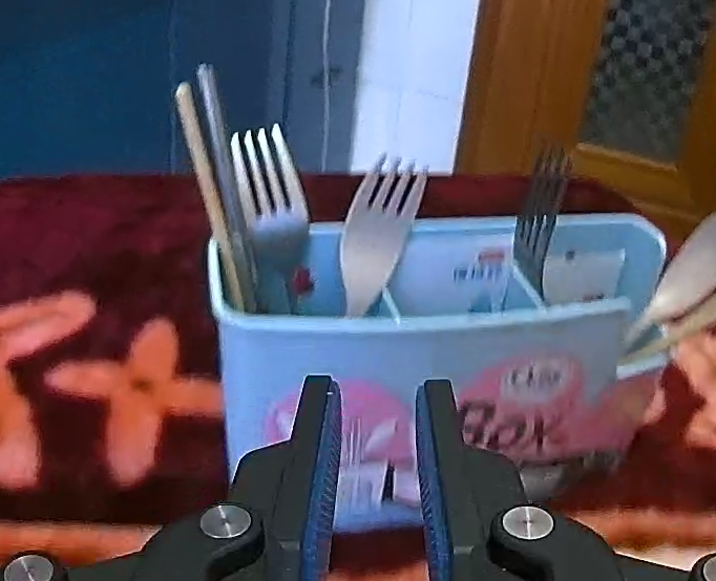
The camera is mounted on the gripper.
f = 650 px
the depth at the spot at (610, 263)?
1: 47.7 in 2: 18.3 in 3: 11.3 in 4: 29.5 in
3
Camera-to-spot at (337, 125) range?
1: 112.7 in 2: 64.0 in 3: 198.7 in
2
distance from the spot at (401, 559) to the spot at (385, 313)?
1: 3.9 in 2: 2.1 in 3: 13.3 in 4: 7.2 in
1
Checking: how far is the spot at (401, 559) from my camera right now?
1: 19.3 in 2: 9.6 in
2
How long would a straight line from the spot at (490, 208) to the spot at (610, 263) be?
1: 2.9 in 2: 4.2 in 3: 9.0 in 4: 6.2 in
3
Which of the spot at (490, 208) and the spot at (385, 313) is the camera farther from?
1: the spot at (385, 313) 2: the spot at (490, 208)
2
